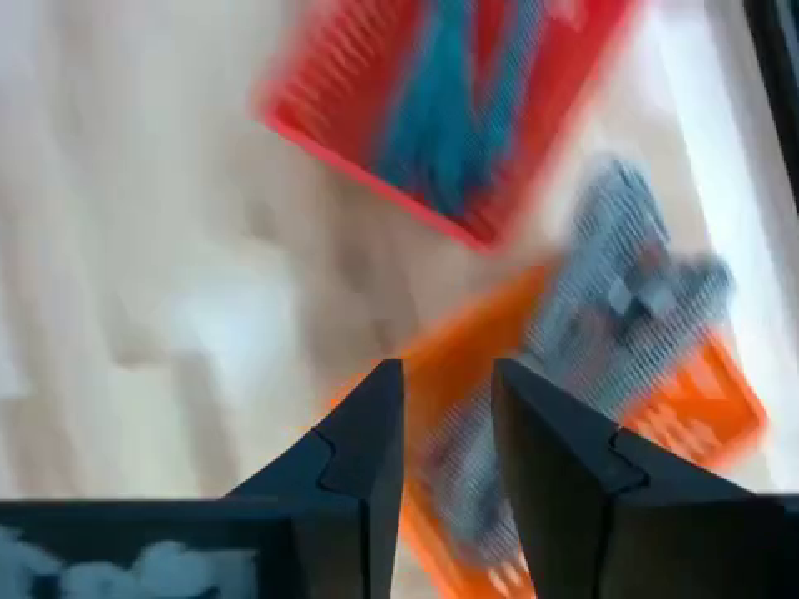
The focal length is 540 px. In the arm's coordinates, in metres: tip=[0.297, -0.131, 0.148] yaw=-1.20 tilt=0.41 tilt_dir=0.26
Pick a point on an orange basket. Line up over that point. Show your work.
Orange basket: pixel (701, 416)
Where the gripper would land: (423, 358)
Gap right in the picture: about 0.123 m
Gap up in the picture: about -0.026 m
Picture right, in the arm's axes = (cos(yaw), sin(yaw)) = (cos(-1.20), sin(-1.20)) = (0.362, -0.932)
Picture up, in the arm's axes = (-sin(yaw), cos(yaw)) = (0.932, 0.362)
Move = gap right * picture right + gap up * picture up = 0.123 * (0.362, -0.932) + (-0.026) * (0.932, 0.362) = (0.020, -0.124) m
New position = tip + move = (0.297, -0.131) + (0.020, -0.124) = (0.317, -0.255) m
Distance to move = sqrt(0.020^2 + (-0.124)^2) = 0.126 m
Lined up to begin with (within 0.02 m)? 0.126 >= 0.02, so no
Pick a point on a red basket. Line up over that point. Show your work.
Red basket: pixel (332, 94)
Where the gripper would land: (423, 358)
Gap right in the picture: about -0.038 m
Gap up in the picture: about 0.114 m
Picture right, in the arm's axes = (cos(yaw), sin(yaw)) = (cos(-1.20), sin(-1.20)) = (0.362, -0.932)
Picture up, in the arm's axes = (-sin(yaw), cos(yaw)) = (0.932, 0.362)
Move = gap right * picture right + gap up * picture up = -0.038 * (0.362, -0.932) + 0.114 * (0.932, 0.362) = (0.092, 0.077) m
New position = tip + move = (0.297, -0.131) + (0.092, 0.077) = (0.389, -0.054) m
Distance to move = sqrt(0.092^2 + 0.077^2) = 0.120 m
Lined up to begin with (within 0.02 m)? 0.120 >= 0.02, so no
